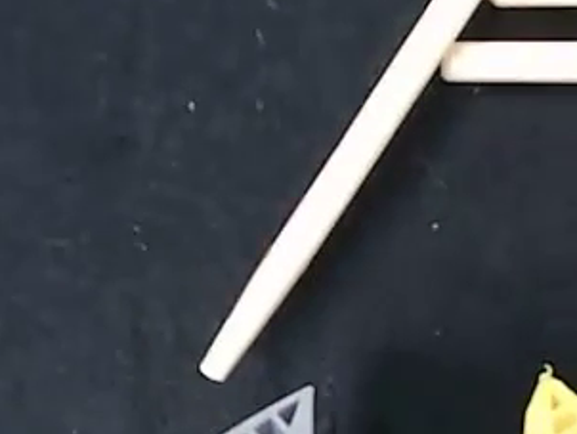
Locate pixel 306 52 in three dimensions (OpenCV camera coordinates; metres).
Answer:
(0.003, -0.025, 0.133)

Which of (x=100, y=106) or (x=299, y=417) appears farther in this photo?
(x=100, y=106)

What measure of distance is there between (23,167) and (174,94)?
27mm

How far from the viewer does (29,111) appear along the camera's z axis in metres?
0.142

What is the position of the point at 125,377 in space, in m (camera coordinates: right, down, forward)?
(-0.025, 0.025, 0.137)

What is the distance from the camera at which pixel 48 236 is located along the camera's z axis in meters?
0.140

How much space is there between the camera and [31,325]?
0.460ft

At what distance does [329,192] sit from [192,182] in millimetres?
23

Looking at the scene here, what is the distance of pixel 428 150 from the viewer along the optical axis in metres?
0.128

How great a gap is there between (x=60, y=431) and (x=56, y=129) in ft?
0.155

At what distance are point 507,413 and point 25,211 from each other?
0.081 meters

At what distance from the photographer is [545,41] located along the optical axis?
0.407 feet

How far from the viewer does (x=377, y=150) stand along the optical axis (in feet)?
0.414

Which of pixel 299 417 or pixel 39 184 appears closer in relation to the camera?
pixel 299 417

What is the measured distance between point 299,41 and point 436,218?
0.034 meters

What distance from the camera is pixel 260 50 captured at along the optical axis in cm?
13.4

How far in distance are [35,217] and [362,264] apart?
0.171 ft

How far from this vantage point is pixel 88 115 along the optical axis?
0.458 feet

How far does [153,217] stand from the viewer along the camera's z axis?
137 mm

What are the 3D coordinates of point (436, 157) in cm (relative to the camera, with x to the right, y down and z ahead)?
(2.2, -0.9, 12.8)
